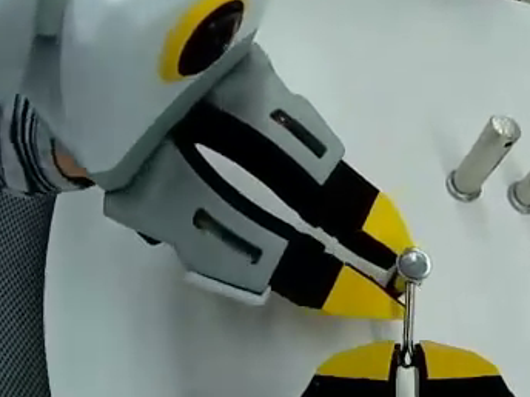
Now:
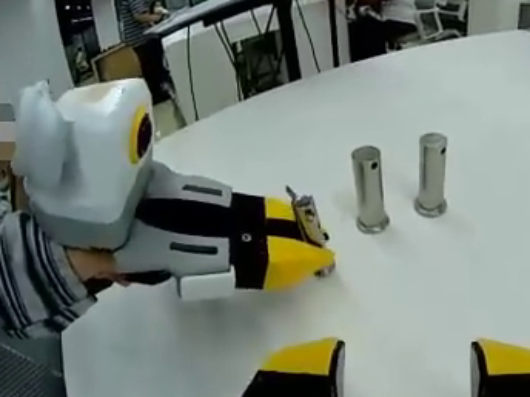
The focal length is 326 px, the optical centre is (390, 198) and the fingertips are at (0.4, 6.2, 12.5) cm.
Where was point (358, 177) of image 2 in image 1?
[483, 141]
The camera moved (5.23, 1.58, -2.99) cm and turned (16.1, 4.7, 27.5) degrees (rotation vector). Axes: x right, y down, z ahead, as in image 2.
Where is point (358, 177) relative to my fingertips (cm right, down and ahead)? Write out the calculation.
Match in image 1: (483, 141)
Lens distortion: small
With the camera's turn undone = (483, 141) rotated by (-16.1, -4.7, -27.5) degrees = (440, 201)
Shift in x = 440 - 358 = 82 px
Pixels from centre = 440 - 390 = 50 px
Depth = (focal length × move right - pixels from centre × move ahead) / shift = (326 × 5.23 - 50 × (-2.99)) / 82 = (1704.98 - (-149.5)) / 82 = 1854.48 / 82 = 22.6 cm
Right of the camera = (x - centre x) × depth / focal length = (358 - 390) × 22.6 / 326 = -2.2 cm
Down from the camera = (y - centre y) × depth / focal length = (177 - 198) × 22.6 / 326 = -1.5 cm
From the fingertips = (right, down, depth) - fingertips = (-2.2, -1.5, 22.6) - (0.4, 6.2, 12.5) = (-2.6, -7.7, 10.1) cm
Would the fingertips close on that exact spot? no
